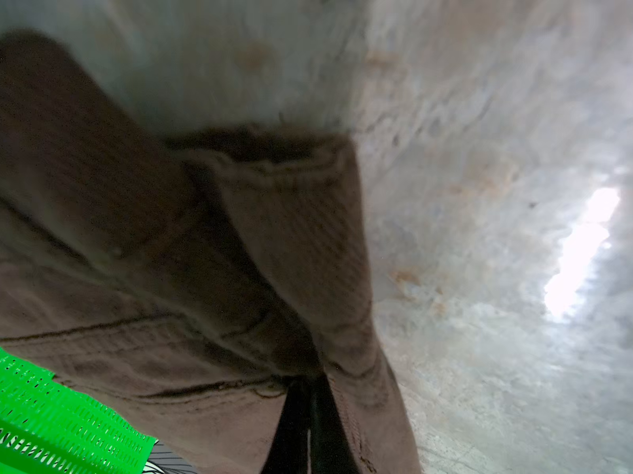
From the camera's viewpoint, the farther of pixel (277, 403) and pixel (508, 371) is pixel (277, 403).
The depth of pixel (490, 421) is 97 mm.
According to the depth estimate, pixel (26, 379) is 227 mm from the camera.
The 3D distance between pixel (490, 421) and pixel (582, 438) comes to 24 mm.
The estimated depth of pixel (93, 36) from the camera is 60 mm.
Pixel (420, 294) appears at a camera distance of 73 mm.
